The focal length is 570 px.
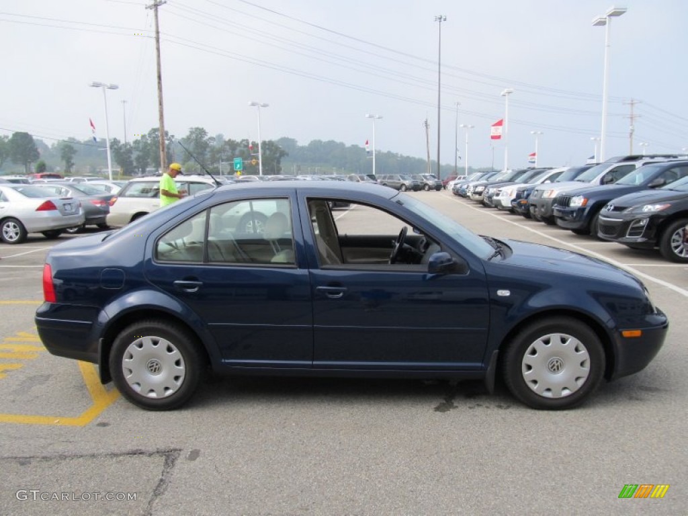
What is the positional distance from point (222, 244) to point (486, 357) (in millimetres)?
1955

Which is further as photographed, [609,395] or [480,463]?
[609,395]

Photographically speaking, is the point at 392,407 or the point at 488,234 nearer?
the point at 392,407

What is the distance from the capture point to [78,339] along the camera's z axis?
3961mm

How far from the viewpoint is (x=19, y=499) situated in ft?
9.52

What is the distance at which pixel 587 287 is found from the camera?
376 centimetres

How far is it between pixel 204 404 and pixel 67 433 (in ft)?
2.90

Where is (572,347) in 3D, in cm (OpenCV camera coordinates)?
(150, 59, 373)

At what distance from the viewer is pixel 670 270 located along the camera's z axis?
29.1 ft

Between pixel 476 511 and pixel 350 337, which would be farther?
pixel 350 337

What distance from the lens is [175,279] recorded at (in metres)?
3.84

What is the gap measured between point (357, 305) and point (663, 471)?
1967mm

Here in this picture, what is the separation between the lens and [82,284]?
392 cm

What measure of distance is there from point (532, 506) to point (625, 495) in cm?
51

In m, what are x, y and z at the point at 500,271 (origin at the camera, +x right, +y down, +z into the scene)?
(1.03, 0.09, 3.75)

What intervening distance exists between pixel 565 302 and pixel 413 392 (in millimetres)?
1269

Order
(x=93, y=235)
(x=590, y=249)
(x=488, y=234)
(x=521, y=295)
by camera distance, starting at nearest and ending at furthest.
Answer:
(x=521, y=295) < (x=93, y=235) < (x=590, y=249) < (x=488, y=234)

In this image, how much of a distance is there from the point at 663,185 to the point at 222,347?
37.0 ft

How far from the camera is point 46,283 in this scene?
4039 mm

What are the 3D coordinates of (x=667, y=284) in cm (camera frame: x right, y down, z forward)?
(446, 37, 781)

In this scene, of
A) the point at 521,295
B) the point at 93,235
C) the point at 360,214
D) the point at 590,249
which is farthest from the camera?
the point at 360,214

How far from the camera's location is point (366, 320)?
3752 millimetres

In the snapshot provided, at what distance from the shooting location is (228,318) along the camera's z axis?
3.83 m
